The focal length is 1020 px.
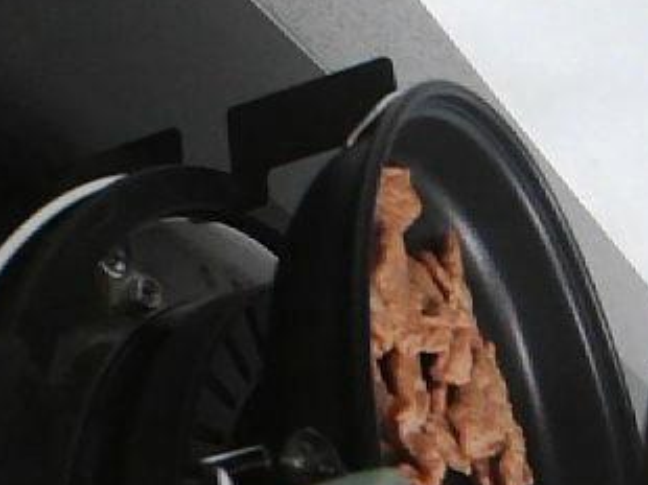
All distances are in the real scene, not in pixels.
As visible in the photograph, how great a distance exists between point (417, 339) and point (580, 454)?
0.089 metres

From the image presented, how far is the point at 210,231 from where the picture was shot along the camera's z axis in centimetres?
25.8

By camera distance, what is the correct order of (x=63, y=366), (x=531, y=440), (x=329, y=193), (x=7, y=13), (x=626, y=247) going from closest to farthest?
1. (x=329, y=193)
2. (x=63, y=366)
3. (x=7, y=13)
4. (x=531, y=440)
5. (x=626, y=247)

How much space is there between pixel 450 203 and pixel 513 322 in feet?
0.139

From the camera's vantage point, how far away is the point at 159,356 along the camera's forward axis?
210mm

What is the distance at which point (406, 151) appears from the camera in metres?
0.233

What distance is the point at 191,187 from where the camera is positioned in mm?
250

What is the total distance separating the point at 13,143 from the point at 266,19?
131mm

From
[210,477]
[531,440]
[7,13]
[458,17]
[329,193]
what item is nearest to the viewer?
[210,477]

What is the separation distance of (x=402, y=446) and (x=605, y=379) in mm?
106

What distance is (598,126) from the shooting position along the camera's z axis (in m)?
0.570

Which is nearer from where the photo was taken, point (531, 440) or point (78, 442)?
point (78, 442)

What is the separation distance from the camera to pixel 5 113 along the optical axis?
0.746 feet

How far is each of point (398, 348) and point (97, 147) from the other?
0.094m

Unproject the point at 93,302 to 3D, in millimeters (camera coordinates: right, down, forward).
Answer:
(-47, 12, 215)

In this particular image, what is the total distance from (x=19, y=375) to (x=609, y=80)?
1.566ft

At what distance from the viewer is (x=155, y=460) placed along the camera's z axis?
191mm

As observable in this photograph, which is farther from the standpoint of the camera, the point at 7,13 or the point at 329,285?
the point at 7,13

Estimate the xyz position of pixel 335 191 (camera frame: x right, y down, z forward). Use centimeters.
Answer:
(0.2, -0.9, 17.4)

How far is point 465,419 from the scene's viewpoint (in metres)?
0.223

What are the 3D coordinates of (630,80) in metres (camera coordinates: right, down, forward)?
(0.161, -0.085, 0.529)

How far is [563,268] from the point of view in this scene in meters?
0.275

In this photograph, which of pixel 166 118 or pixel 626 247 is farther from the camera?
pixel 626 247
